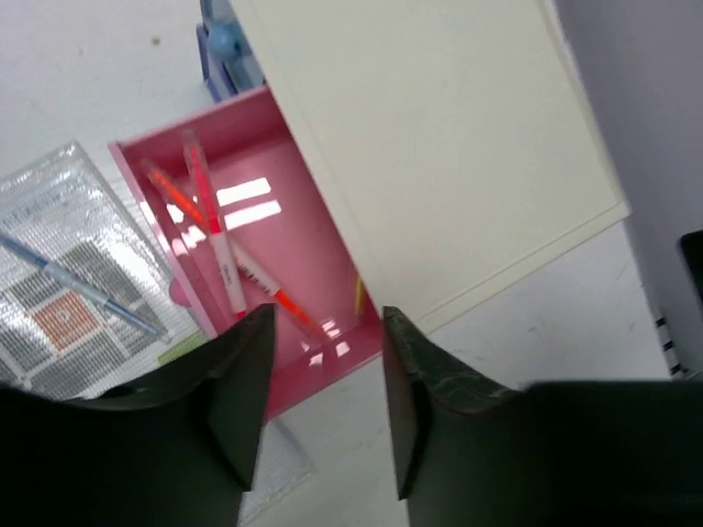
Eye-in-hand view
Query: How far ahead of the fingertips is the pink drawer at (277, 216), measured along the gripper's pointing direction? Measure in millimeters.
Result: 120 millimeters
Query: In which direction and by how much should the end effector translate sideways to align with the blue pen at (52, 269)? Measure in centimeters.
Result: left 20.8 centimeters
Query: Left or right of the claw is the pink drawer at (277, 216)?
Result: left
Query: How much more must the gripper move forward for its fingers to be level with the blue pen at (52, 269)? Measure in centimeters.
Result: 11.3 centimeters
